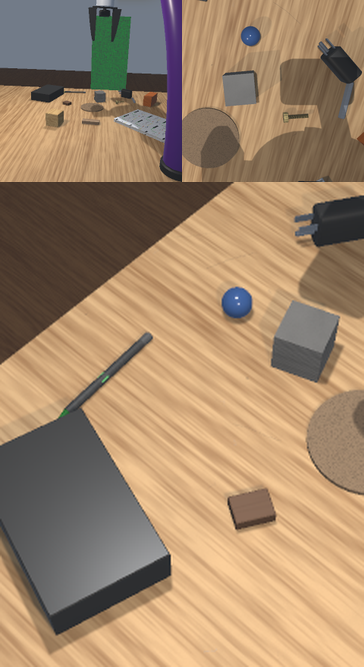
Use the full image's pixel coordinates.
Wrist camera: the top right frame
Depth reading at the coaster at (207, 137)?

About 35 centimeters.

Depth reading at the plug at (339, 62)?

About 31 centimeters.

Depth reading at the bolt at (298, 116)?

About 35 centimeters.

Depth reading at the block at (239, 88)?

About 31 centimeters.

